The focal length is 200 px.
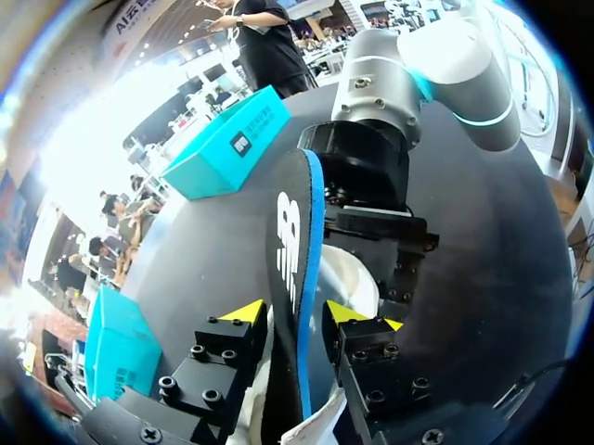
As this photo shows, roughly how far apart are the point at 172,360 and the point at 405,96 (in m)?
0.52

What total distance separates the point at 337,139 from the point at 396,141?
76 millimetres

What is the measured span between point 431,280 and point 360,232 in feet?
0.34

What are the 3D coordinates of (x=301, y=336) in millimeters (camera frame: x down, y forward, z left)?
(48, 76, -2)

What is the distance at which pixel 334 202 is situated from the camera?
0.413 ft

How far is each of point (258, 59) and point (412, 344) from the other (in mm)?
1340

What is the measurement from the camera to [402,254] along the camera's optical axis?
12.8 centimetres

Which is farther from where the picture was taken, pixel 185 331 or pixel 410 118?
pixel 185 331

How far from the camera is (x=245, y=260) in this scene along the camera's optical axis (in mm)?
311

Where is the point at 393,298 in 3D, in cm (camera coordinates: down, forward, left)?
(5.2, 12.3, -7.1)

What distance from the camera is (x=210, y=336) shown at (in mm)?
69

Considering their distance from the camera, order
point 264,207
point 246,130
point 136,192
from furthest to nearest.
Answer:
point 136,192
point 246,130
point 264,207

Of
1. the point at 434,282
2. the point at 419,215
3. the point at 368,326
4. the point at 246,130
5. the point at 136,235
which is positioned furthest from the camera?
the point at 136,235

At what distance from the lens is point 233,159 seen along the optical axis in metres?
0.43

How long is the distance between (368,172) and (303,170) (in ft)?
0.14

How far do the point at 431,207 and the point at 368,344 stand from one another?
0.687 feet

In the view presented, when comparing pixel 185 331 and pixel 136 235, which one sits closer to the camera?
pixel 185 331

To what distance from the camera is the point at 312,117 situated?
525 mm

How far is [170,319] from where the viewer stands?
321 millimetres

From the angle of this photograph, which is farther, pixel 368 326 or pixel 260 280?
pixel 260 280

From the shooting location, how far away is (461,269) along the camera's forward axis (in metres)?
0.15

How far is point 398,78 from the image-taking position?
12.9cm

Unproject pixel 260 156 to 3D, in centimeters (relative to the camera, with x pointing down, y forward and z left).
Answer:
(-19.3, 50.6, 9.6)
